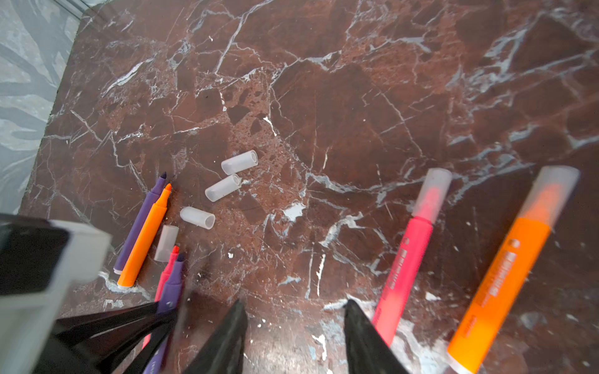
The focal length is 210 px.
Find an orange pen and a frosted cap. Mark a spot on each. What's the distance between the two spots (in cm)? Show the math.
Orange pen: at (148, 231), depth ≈ 24.4 cm
Frosted cap: at (433, 191), depth ≈ 15.1 cm
Offset across the image ≈ 27.2 cm
Depth offset = 24.4 - 15.1 = 9.3 cm
Distance = √(offset across the image² + depth offset²) = √(27.2² + 9.3²) = 28.7 cm
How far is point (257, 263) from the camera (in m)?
0.200
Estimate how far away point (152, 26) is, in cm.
35.1
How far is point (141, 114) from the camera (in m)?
0.313
